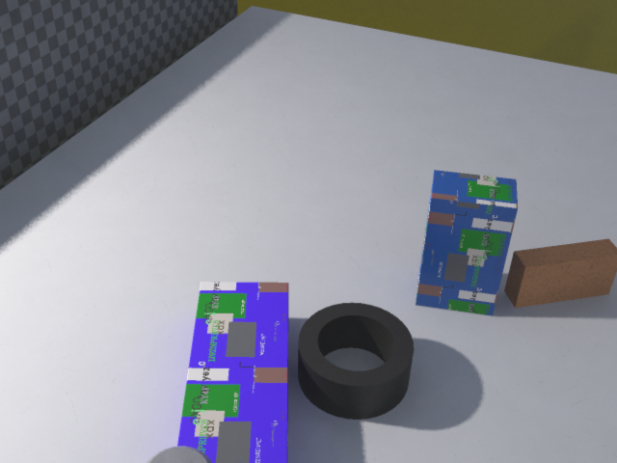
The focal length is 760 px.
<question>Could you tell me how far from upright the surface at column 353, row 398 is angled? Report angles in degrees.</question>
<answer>0</answer>
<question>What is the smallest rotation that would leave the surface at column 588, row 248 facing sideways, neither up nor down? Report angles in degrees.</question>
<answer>90</answer>
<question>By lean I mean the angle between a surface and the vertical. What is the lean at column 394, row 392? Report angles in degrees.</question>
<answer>0</answer>
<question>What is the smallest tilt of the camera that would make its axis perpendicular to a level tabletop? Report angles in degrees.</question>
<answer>52</answer>
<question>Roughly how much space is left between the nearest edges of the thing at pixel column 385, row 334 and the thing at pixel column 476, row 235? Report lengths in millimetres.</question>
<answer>73</answer>
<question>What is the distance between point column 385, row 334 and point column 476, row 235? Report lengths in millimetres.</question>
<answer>140</answer>
